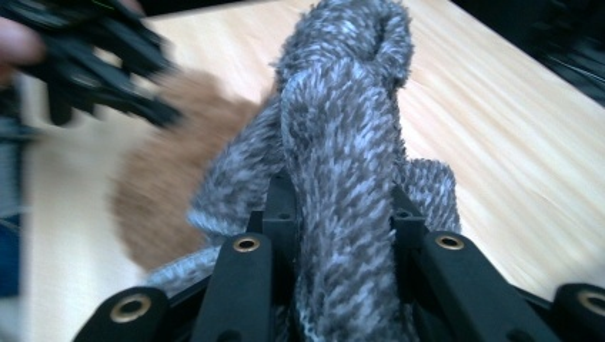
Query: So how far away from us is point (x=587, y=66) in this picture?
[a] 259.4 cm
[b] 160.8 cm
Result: b
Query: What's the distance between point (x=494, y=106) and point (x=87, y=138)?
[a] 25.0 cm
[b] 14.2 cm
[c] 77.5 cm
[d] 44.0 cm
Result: d
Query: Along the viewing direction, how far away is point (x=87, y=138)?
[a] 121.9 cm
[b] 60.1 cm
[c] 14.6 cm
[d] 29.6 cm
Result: d
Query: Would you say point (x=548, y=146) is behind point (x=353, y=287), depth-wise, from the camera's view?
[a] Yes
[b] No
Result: a
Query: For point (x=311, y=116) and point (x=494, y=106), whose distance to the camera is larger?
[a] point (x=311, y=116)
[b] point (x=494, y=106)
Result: b
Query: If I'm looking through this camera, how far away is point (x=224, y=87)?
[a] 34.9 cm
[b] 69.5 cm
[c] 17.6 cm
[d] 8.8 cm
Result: a
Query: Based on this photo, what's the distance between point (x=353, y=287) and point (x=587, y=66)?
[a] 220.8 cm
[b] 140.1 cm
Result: a
